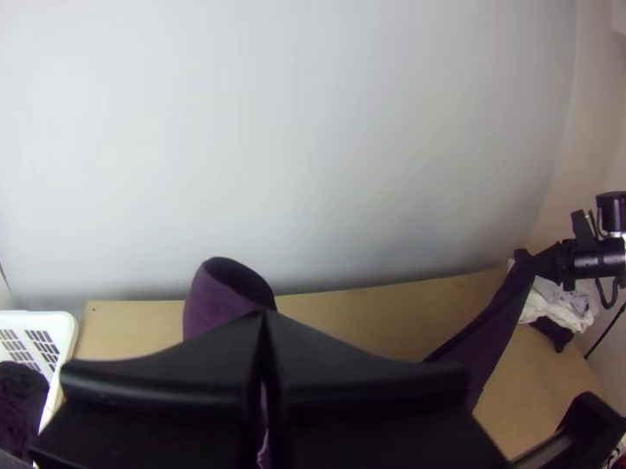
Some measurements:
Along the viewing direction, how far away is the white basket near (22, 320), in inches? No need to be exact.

15

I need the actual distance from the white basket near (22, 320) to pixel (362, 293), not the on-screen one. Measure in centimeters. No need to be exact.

77

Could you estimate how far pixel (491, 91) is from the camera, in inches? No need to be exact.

25

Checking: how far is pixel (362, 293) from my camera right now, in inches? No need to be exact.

26

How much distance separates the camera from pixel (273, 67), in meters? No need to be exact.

0.48

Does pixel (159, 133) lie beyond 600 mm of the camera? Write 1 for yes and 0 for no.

0

